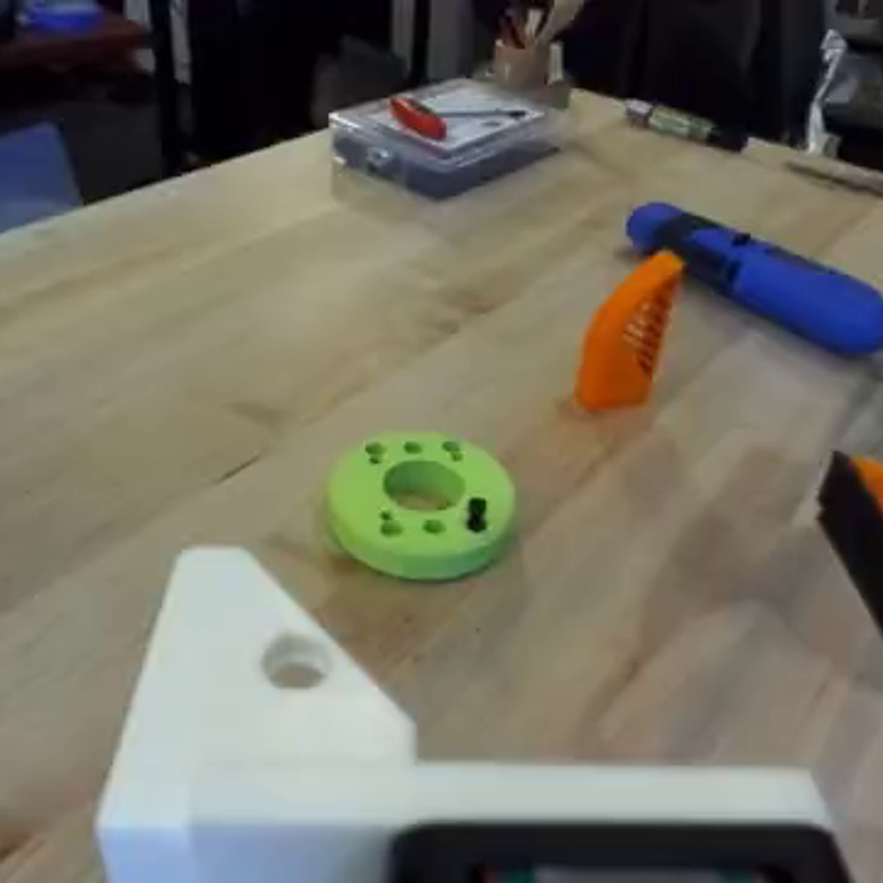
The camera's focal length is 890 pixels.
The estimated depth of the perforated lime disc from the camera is 435 mm.
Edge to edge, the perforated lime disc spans 86 mm.
